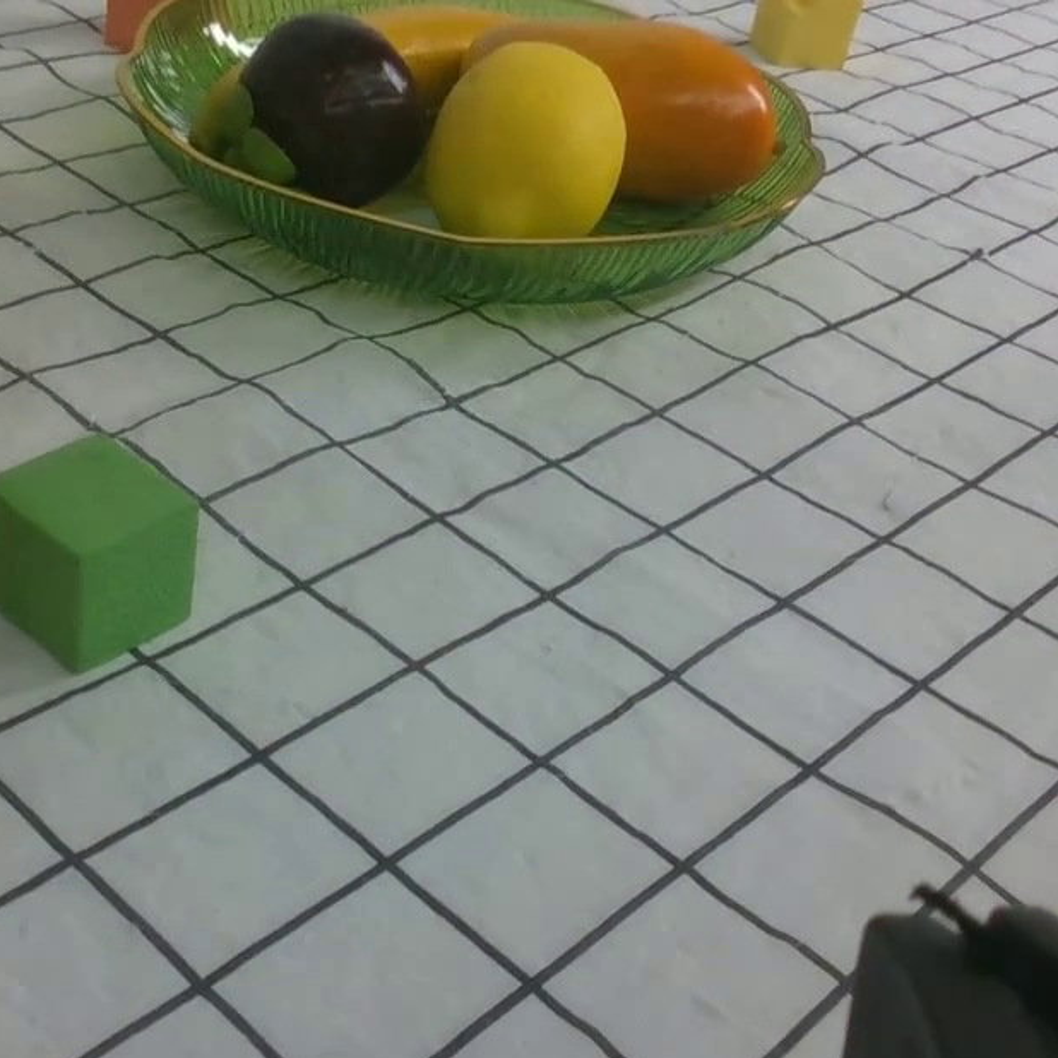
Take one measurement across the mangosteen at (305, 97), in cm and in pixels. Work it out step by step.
True size ≈ 6.7 cm
Opposite edges: (239, 67), (421, 150)
Size in the image = √((421 − 239)² + (150 − 67)²) = 200 px
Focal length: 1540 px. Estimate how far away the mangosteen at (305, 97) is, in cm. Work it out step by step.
Depth = focal length × true size / size in the image = 1540 × 6.7 / 200 = 51.6 cm
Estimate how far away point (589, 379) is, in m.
0.494
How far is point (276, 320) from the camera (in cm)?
50.0
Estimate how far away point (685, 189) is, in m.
0.571
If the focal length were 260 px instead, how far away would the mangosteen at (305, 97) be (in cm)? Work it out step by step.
Depth = focal length × true size / size in the image = 260 × 6.7 / 200 = 8.7 cm
